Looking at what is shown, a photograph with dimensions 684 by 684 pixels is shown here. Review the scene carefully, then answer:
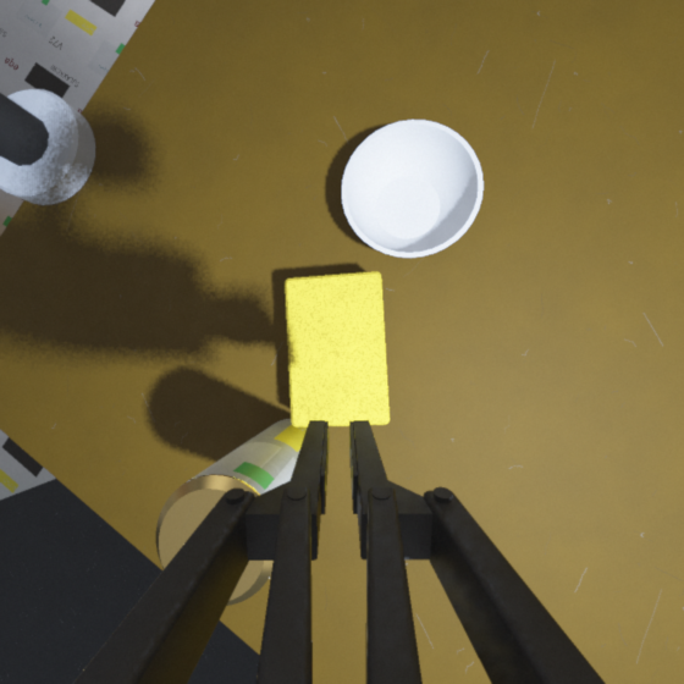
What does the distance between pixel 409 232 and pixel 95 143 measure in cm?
27.9

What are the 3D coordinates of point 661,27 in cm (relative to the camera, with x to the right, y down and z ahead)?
(23.0, -22.7, 25.3)

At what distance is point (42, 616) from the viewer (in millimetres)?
448

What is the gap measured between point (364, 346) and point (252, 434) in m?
0.121

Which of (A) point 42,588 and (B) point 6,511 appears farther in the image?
(B) point 6,511

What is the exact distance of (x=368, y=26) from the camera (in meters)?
0.277

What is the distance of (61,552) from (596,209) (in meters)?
0.785

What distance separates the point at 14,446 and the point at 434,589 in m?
1.321

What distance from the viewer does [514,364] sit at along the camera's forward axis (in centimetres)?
25.7

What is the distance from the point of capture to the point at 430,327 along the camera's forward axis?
0.868 ft

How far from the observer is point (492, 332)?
25.9 centimetres

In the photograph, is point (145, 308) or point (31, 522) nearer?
point (145, 308)

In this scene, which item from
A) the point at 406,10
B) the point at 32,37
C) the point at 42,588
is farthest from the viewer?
the point at 32,37

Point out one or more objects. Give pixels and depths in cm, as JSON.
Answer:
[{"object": "bowl", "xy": [412, 188], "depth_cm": 26.5}, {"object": "sponge", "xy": [336, 349], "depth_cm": 23.3}]

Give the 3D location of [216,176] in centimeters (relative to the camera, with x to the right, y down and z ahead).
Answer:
(-10.3, -13.6, 28.8)

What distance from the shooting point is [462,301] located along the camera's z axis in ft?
0.861

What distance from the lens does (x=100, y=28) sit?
3.476 ft

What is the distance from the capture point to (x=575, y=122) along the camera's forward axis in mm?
257
